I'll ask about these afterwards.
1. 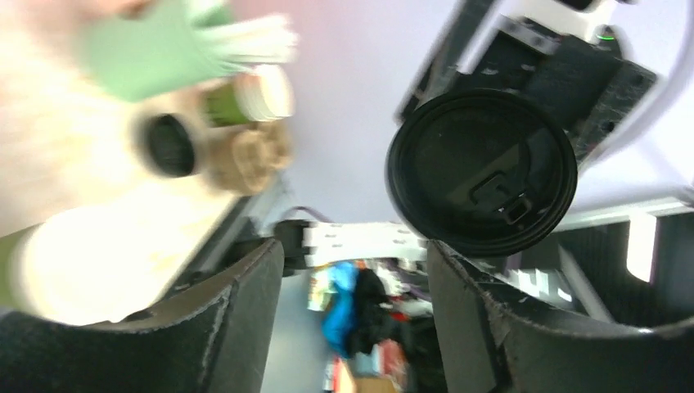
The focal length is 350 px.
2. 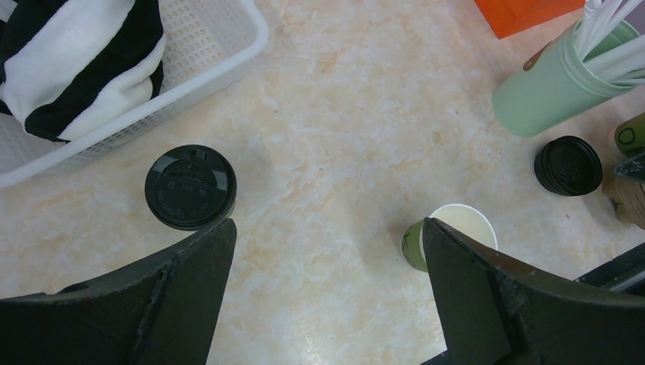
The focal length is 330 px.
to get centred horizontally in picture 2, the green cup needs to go left.
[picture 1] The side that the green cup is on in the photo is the left.
